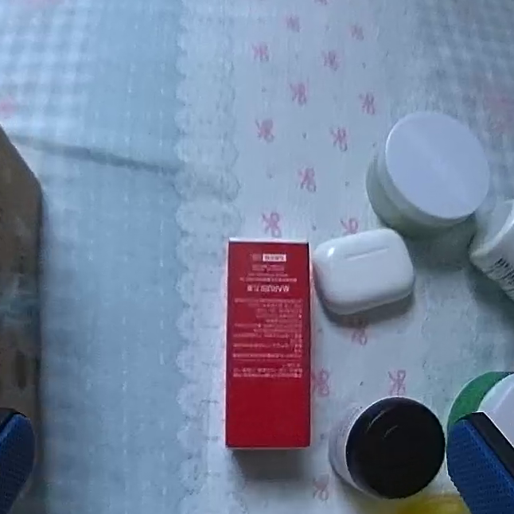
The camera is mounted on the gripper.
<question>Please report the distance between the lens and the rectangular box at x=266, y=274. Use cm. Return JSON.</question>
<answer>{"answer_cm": 23.9}</answer>
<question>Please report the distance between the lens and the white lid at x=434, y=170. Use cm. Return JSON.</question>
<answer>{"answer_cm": 26.1}</answer>
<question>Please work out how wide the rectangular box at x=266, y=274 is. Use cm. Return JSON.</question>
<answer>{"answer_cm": 4.0}</answer>
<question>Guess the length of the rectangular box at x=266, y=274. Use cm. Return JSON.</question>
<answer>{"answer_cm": 10.1}</answer>
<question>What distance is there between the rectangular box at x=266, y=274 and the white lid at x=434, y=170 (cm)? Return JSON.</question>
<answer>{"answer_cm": 11.7}</answer>
